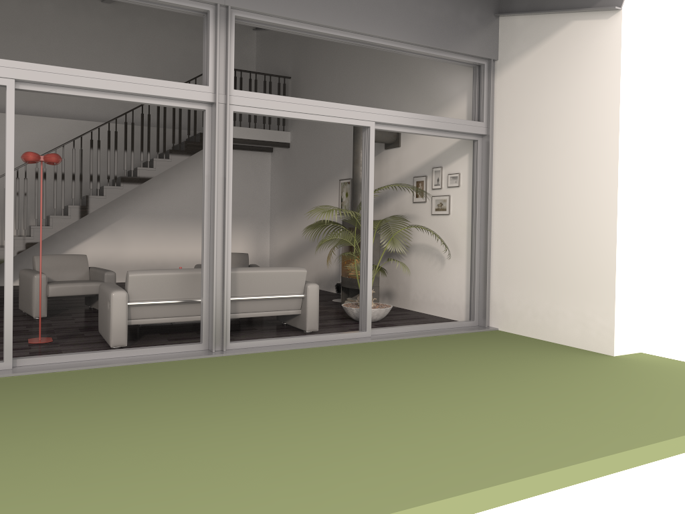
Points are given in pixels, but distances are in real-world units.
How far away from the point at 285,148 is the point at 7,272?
7806 millimetres

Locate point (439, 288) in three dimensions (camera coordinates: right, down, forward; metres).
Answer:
(1.25, 0.71, 7.67)

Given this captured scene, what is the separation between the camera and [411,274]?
820 cm

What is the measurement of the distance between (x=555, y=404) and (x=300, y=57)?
9.08 m

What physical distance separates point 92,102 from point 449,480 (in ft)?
37.2

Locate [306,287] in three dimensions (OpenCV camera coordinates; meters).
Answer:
(-0.38, 0.56, 6.26)

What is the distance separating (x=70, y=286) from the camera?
23.0 ft

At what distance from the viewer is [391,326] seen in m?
6.86

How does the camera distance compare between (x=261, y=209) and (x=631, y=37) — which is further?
(x=261, y=209)

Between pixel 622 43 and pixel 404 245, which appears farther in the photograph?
pixel 404 245

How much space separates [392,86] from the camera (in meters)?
8.65

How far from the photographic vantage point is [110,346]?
5494 mm

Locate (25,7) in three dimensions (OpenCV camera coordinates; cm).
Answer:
(-603, -432, 1129)

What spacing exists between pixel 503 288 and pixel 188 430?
14.2 feet

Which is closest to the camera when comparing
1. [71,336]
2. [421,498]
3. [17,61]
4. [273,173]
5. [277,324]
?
[421,498]

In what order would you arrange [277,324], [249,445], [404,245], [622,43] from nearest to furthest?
[249,445] → [622,43] → [277,324] → [404,245]

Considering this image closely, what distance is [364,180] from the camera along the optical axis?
6.11 m

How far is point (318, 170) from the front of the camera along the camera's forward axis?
35.2 feet

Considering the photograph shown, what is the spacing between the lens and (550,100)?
6.10m

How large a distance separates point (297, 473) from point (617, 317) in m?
3.85

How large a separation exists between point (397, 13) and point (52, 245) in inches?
307

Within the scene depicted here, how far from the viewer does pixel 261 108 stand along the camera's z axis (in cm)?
545

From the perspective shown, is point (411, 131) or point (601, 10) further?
point (411, 131)
